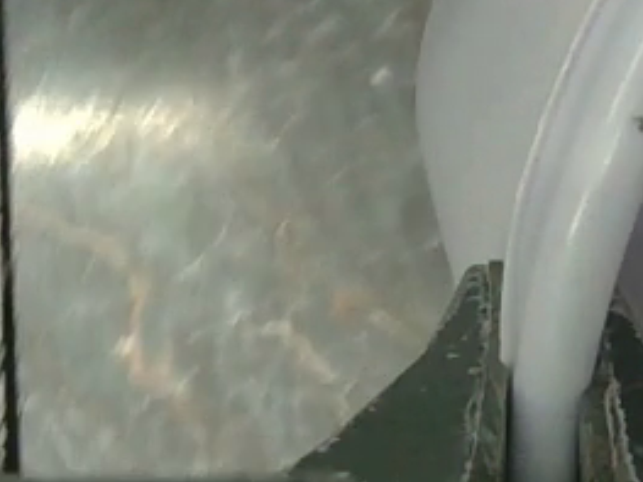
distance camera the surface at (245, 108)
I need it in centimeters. 49.4 centimeters from the camera.
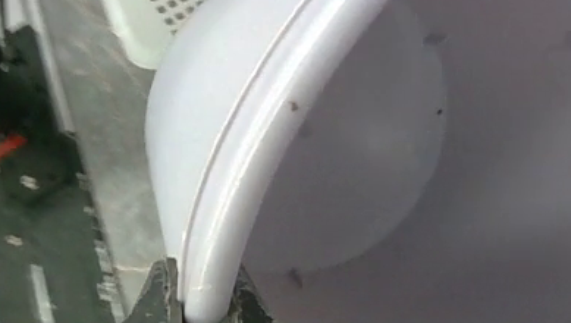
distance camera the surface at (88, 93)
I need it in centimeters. 58.4 centimeters from the camera.
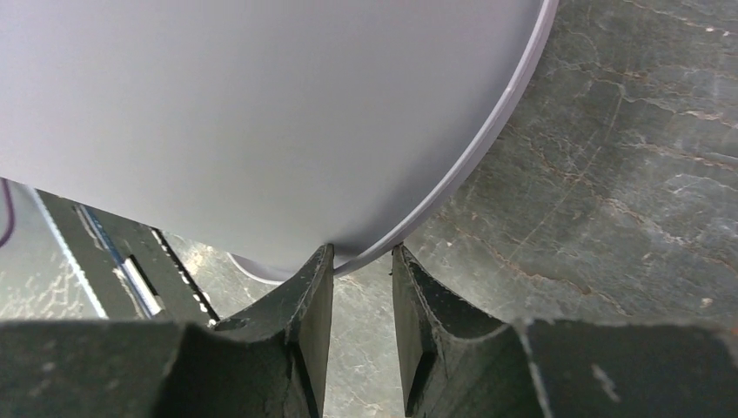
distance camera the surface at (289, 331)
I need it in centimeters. 7.0 centimeters from the camera.
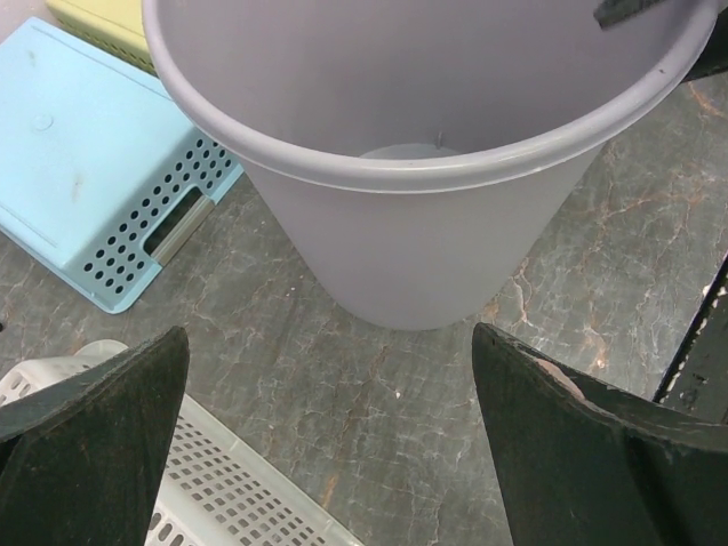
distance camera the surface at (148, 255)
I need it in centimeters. 45.3 centimeters from the camera.
